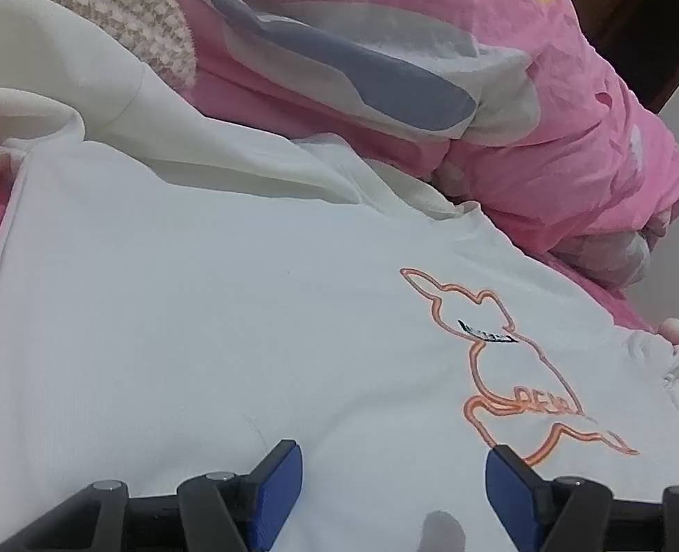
What's the z-distance of pixel (75,439) from the camera?
Answer: About 10.5 cm
quick check: pixel (469,75) or pixel (389,340) closer to cam?
Answer: Pixel (389,340)
Depth to pixel (87,244), please.
Answer: About 16.1 cm
Pixel (164,508) is how far from the camera?
Answer: About 8.8 cm
the depth at pixel (337,318)?
Answer: About 22.7 cm
How far from the camera would you say pixel (375,526) is?
Answer: About 13.9 cm
Using depth, how far is pixel (469,75) from pixel (75,439)?
Answer: About 40.1 cm
